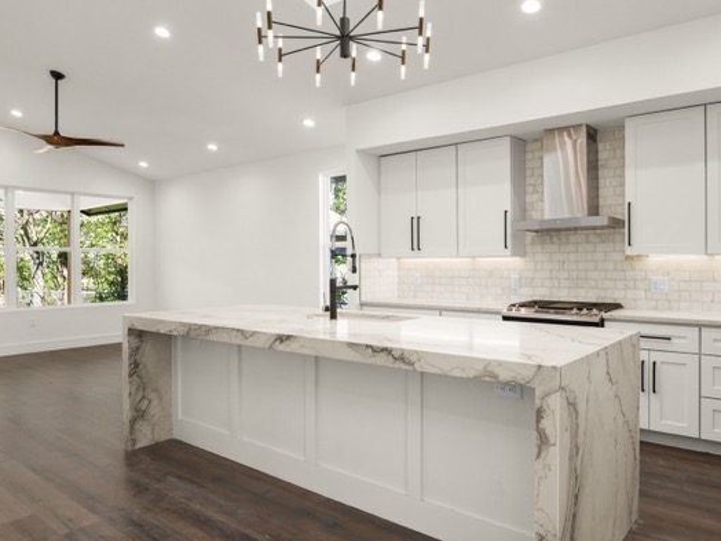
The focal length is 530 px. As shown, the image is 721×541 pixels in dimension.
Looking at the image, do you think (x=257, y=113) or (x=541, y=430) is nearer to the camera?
(x=541, y=430)

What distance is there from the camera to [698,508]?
2.75m

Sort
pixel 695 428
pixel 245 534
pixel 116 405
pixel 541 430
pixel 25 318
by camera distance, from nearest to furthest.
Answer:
pixel 541 430
pixel 245 534
pixel 695 428
pixel 116 405
pixel 25 318

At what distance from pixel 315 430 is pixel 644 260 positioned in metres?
3.00

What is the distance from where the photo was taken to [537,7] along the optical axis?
3.54m

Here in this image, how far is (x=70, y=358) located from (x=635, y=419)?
7099 mm

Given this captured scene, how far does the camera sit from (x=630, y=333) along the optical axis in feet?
8.25

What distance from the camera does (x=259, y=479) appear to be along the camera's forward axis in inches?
122

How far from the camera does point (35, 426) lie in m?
4.16

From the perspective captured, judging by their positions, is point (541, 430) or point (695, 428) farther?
point (695, 428)

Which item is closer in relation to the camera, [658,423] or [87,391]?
[658,423]

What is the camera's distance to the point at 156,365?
377cm

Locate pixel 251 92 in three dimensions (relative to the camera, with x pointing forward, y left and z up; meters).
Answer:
(5.43, 1.14, 1.85)

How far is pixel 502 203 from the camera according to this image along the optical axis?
467 cm

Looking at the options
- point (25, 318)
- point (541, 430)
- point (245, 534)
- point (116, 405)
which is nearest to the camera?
point (541, 430)

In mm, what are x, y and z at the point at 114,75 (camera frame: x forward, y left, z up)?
(5507, 2599, 2070)

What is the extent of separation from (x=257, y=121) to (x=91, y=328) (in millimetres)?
4705

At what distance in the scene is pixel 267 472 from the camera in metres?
3.18

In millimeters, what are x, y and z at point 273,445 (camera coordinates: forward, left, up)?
(3159, 523, -1043)

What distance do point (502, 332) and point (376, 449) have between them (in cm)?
86

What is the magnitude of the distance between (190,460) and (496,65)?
3.77 metres

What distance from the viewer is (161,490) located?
2962 mm

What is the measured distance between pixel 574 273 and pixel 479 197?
3.46 feet
